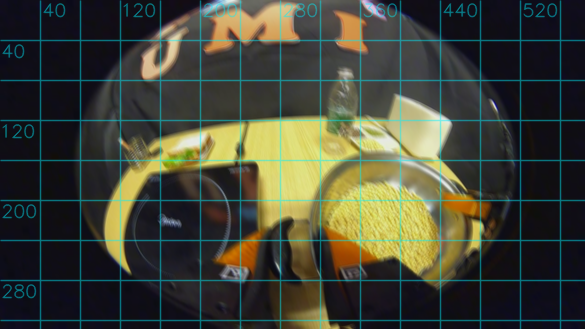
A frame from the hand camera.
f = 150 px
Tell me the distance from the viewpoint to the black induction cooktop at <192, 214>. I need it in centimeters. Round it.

Estimated at 15 centimetres.

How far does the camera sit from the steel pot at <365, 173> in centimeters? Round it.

22 centimetres, roughly.

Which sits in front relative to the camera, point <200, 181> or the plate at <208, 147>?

The closer one is point <200, 181>.

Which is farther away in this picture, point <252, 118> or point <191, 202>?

Point <252, 118> is the farther one.

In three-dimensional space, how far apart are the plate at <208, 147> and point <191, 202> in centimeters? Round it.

Approximately 25 centimetres.

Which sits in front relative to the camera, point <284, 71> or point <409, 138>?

Point <409, 138>, I think.

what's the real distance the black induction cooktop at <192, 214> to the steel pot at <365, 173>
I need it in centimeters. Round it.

Looks like 27 centimetres.

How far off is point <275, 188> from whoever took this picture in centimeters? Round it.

Roughly 26 centimetres from the viewpoint.

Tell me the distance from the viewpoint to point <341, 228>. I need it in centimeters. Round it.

It's about 17 centimetres away.

